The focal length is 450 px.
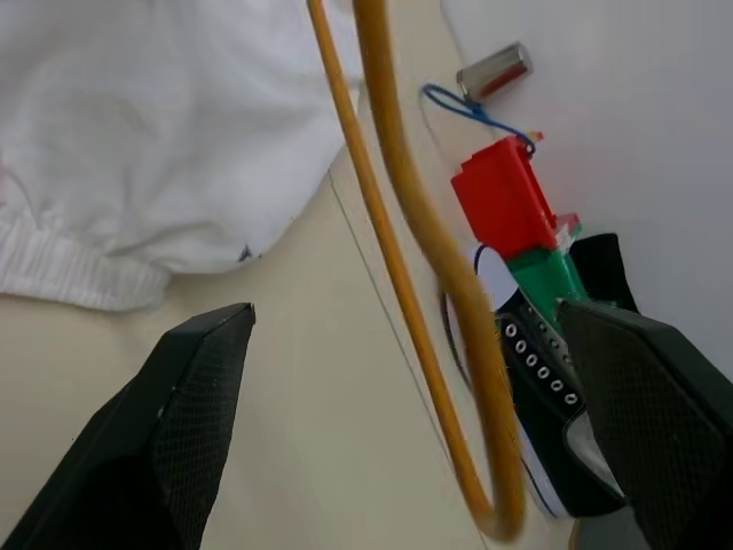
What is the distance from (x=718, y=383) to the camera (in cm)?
6.2

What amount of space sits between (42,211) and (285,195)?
114 millimetres

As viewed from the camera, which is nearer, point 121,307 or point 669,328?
point 669,328

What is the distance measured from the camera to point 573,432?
38.3 cm

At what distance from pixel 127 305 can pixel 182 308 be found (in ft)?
0.079

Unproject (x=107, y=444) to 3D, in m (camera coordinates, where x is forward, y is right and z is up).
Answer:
(0.057, -0.032, -0.021)

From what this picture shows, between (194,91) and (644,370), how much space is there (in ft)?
0.731

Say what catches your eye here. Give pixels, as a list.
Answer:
- hanger [485, 353]

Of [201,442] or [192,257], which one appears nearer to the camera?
[201,442]

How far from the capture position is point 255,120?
0.818 feet

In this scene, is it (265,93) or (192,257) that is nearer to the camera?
(192,257)

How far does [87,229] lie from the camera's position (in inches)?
6.59

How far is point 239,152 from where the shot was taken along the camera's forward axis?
23.2 centimetres

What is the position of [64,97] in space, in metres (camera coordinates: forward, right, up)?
(0.176, -0.118, 0.071)

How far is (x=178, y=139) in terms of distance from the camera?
0.204 m

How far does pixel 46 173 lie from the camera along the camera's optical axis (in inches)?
6.43

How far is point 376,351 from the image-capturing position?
29.8 centimetres

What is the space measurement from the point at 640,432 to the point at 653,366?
12 mm
